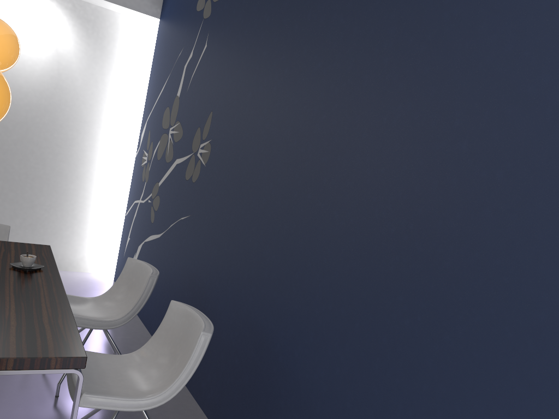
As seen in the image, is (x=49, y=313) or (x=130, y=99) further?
(x=130, y=99)

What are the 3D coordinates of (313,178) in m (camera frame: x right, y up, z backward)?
(0.17, 0.16, -2.41)

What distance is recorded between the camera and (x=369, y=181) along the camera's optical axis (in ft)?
6.68

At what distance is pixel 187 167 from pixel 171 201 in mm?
436

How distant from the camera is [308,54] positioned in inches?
103

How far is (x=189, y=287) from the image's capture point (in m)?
3.67

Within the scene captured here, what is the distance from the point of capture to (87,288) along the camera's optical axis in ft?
17.6

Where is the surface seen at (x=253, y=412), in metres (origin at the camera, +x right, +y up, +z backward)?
(-0.14, -1.09, -2.60)

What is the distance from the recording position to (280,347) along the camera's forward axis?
245 centimetres

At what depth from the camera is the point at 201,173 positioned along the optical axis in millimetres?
3803

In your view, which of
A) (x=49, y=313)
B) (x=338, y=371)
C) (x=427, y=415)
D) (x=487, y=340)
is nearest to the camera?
(x=487, y=340)

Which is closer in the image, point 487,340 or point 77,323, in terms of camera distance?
point 487,340

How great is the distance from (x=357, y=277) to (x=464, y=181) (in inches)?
24.6

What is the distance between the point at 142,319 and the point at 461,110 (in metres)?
3.81

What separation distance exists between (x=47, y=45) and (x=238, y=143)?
3.56 metres

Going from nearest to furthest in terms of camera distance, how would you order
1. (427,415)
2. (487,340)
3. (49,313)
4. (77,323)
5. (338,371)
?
(487,340), (427,415), (338,371), (49,313), (77,323)

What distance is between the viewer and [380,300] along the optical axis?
188 cm

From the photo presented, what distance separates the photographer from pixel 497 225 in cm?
149

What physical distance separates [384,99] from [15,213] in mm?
5004

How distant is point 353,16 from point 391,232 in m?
1.10

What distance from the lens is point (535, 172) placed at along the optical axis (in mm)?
1404

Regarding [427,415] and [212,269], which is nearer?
[427,415]

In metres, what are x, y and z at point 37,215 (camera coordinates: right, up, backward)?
(-2.85, -0.07, -5.70)
